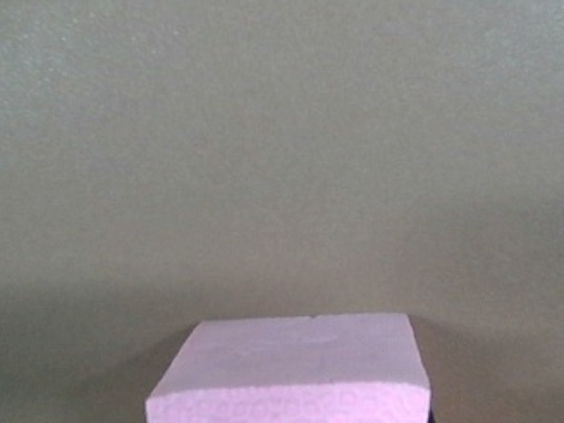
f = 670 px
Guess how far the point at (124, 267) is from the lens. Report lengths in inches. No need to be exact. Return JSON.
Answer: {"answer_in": 8}
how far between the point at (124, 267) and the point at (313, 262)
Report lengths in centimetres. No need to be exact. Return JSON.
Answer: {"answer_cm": 6}
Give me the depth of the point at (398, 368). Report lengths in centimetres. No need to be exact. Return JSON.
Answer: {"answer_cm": 14}
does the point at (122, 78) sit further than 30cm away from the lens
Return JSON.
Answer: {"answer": false}
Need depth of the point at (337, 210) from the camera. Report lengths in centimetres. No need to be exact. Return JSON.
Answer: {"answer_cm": 19}
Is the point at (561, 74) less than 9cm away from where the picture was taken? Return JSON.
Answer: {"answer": false}
